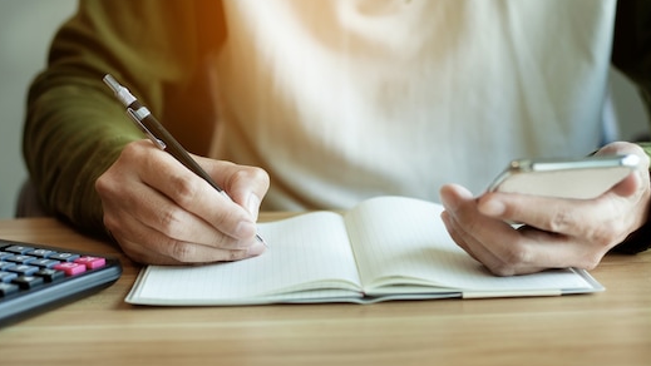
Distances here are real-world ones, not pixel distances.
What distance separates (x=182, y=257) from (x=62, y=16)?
134 cm

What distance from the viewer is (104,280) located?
607mm

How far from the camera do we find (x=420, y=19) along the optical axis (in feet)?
3.35

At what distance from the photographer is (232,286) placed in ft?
1.96

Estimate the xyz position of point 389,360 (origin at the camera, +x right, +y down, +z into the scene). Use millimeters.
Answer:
(37, 103, 472)

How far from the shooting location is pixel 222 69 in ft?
3.60

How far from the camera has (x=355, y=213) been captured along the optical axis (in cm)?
79

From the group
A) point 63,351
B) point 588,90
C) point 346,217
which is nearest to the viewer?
point 63,351

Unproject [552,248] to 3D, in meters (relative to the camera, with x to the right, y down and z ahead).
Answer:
(0.17, 0.05, 0.60)

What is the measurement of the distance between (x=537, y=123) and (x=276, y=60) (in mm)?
340

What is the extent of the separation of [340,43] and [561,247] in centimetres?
50

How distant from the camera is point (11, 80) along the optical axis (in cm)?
181

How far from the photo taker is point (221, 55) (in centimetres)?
110

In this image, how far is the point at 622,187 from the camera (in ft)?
1.96

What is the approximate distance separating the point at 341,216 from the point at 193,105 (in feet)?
1.41

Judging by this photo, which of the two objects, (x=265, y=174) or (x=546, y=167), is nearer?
(x=546, y=167)

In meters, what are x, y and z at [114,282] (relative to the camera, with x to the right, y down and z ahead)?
(-0.16, 0.08, 0.63)

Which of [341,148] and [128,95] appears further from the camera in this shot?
[341,148]

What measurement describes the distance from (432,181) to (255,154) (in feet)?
0.77

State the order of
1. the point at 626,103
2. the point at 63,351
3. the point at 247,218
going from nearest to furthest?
the point at 63,351 < the point at 247,218 < the point at 626,103

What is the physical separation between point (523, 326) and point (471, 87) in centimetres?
54

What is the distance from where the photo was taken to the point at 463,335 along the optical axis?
512 millimetres

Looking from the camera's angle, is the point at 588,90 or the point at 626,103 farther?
the point at 626,103
